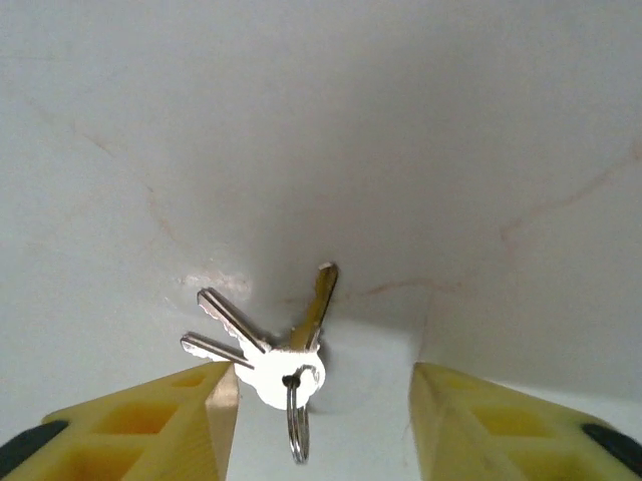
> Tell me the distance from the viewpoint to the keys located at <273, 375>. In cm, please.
11.0 centimeters
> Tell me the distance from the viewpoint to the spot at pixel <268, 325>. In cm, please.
10.6 centimeters
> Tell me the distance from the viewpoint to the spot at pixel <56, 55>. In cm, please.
9.2 centimeters
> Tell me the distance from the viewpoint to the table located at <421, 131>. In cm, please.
8.2 centimeters
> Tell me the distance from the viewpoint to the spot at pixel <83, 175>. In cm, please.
10.2 centimeters
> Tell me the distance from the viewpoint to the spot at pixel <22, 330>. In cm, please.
12.6 centimeters
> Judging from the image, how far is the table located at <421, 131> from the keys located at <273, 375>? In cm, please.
7.5 centimeters
